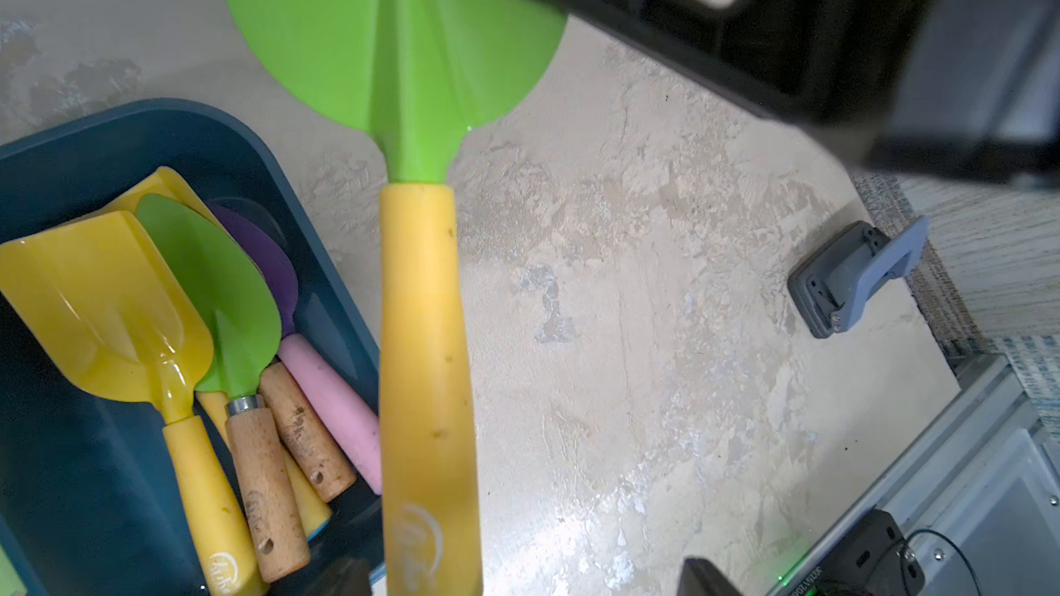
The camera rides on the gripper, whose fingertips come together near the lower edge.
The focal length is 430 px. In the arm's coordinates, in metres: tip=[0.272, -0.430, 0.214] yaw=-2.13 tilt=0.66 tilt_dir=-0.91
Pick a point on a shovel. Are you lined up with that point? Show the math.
Shovel: pixel (428, 298)
Going straight down, the gripper lands at: (451, 463)
Offset right in the image ≈ -0.023 m
Offset up in the image ≈ 0.059 m
Image right, in the arm's axes = (cos(yaw), sin(yaw)) = (cos(-2.13), sin(-2.13)) = (-0.531, -0.848)
Image up, in the arm's axes = (-sin(yaw), cos(yaw)) = (0.848, -0.531)
Move = offset right × image right + offset up × image up = -0.023 × (-0.531, -0.848) + 0.059 × (0.848, -0.531) = (0.062, -0.012) m
Goal = tip + move = (0.272, -0.430) + (0.062, -0.012) = (0.334, -0.442) m
Length of the move = √(0.062² + (-0.012)²) = 0.063 m
Lined up (within 0.02 m)? 0.063 ≥ 0.02, so no
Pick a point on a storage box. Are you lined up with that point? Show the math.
Storage box: pixel (35, 497)
Going straight down, the gripper lands at: (451, 463)
Offset right in the image ≈ -0.189 m
Offset up in the image ≈ -0.003 m
Image right, in the arm's axes = (cos(yaw), sin(yaw)) = (cos(-2.13), sin(-2.13)) = (-0.531, -0.848)
Image up, in the arm's axes = (-sin(yaw), cos(yaw)) = (0.848, -0.531)
Move = offset right × image right + offset up × image up = -0.189 × (-0.531, -0.848) + (-0.003) × (0.848, -0.531) = (0.098, 0.162) m
Goal = tip + move = (0.272, -0.430) + (0.098, 0.162) = (0.370, -0.268) m
Length of the move = √(0.098² + 0.162²) = 0.189 m
Lined up (within 0.02 m)? 0.189 ≥ 0.02, so no
